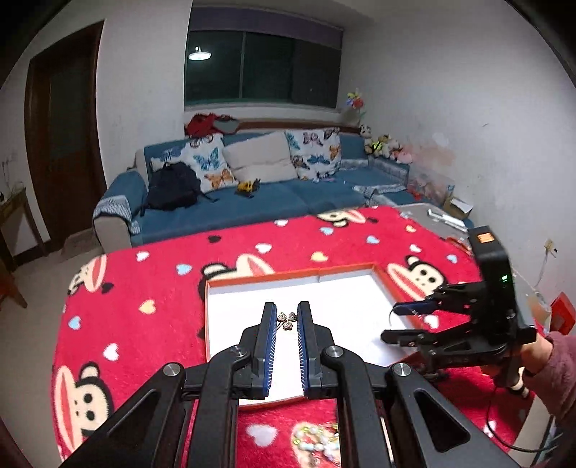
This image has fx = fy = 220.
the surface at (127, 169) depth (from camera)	5 ft.
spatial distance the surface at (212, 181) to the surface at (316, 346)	5 ft.
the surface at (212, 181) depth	5 ft.
